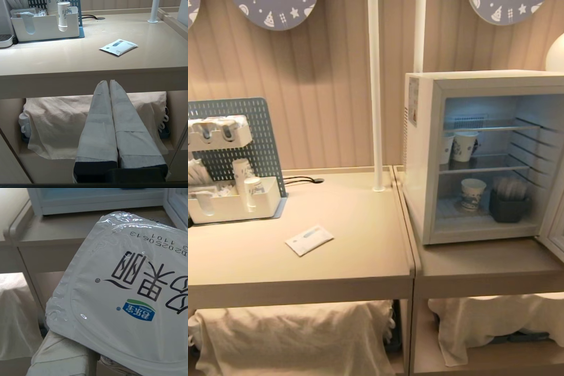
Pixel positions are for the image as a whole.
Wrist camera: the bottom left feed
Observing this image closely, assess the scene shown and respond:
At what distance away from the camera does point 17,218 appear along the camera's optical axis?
0.61 metres

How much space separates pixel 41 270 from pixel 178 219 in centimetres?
37.8

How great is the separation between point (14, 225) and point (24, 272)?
13.5cm

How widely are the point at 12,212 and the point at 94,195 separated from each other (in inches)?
10.19

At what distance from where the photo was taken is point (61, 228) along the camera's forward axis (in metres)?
0.60

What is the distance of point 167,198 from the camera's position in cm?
55.1

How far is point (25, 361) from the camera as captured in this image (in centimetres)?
96.0

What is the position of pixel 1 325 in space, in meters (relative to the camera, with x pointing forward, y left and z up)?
(0.917, 0.349, -0.167)

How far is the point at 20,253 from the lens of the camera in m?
0.62

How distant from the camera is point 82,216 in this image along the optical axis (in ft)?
2.10

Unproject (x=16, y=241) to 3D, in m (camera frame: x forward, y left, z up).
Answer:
(0.580, 0.184, 0.098)

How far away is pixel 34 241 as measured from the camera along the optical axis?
57.7 centimetres

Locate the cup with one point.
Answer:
(142, 302)

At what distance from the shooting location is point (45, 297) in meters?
0.73

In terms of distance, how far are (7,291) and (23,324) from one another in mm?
135
